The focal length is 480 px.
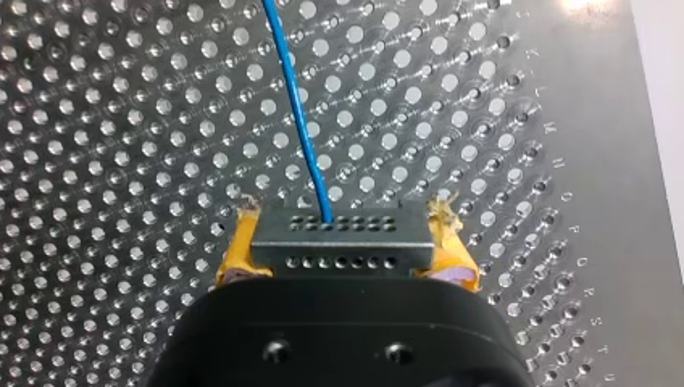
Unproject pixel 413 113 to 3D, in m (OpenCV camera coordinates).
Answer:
(0.041, -0.047, 0.268)

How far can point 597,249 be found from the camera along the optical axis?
276 millimetres

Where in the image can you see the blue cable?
(297, 121)

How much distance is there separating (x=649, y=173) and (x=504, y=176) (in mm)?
75

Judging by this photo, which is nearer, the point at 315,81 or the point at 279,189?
the point at 315,81

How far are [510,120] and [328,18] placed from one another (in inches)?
4.42

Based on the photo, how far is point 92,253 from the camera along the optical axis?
32.8 cm

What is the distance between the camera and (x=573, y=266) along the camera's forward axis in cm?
28.1

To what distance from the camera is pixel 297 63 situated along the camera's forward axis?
0.882 ft

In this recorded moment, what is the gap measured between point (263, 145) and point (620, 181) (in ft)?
0.654

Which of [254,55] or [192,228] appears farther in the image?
[192,228]

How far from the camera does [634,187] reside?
0.863ft

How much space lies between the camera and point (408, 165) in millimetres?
277

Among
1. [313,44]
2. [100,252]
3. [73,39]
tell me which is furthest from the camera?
[100,252]

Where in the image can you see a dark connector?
[336, 241]

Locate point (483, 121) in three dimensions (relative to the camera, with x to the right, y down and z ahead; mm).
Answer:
(78, -42, 264)

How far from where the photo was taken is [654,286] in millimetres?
278

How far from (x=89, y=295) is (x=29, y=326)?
0.065 metres

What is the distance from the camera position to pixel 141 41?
0.913 feet
